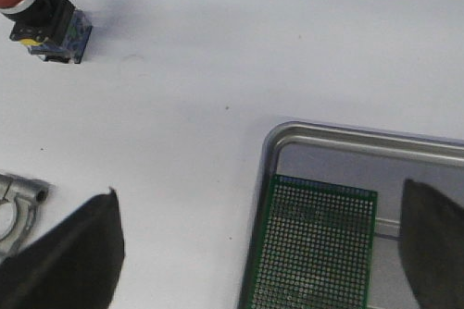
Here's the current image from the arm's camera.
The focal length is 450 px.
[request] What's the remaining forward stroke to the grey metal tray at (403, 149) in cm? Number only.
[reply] 13.3
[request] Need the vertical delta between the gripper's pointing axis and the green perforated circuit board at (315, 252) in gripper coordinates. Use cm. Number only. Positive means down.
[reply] 9.2
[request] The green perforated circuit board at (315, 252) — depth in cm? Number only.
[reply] 24.4
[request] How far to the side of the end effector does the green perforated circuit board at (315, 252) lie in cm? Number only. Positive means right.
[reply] 3.1
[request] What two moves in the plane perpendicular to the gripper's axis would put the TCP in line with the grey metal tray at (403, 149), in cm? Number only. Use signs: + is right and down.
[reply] 8.4, 4.7
